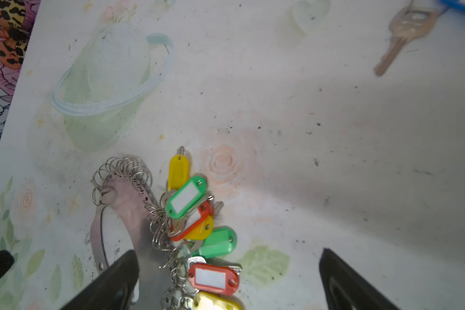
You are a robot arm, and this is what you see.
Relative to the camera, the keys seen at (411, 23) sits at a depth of 0.14 meters.
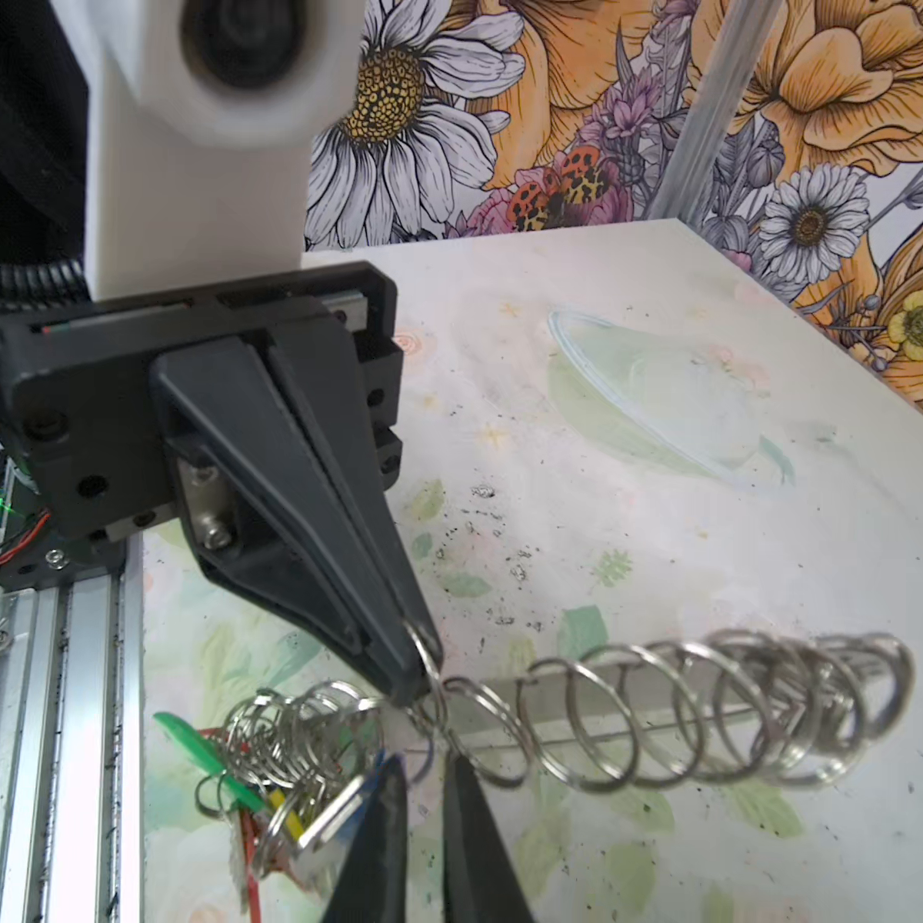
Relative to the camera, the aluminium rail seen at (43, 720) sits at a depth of 0.28 meters.
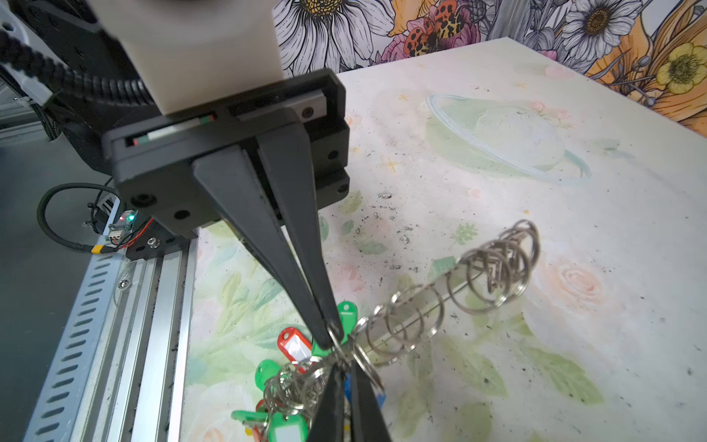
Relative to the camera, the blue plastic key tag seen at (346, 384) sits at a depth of 0.08 meters.
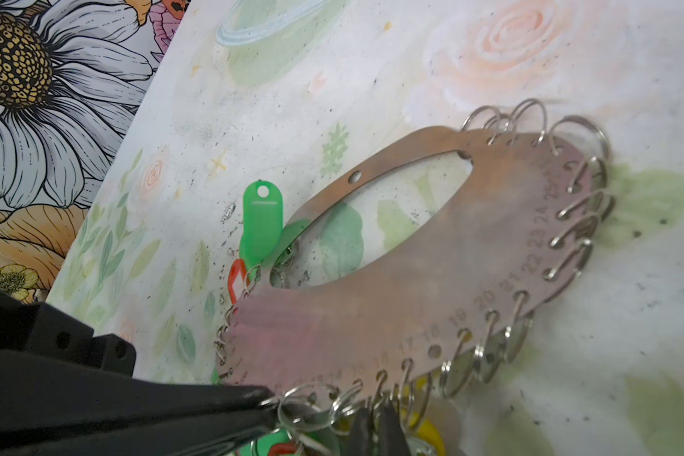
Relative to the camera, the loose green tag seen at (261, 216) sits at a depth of 0.17 meters.
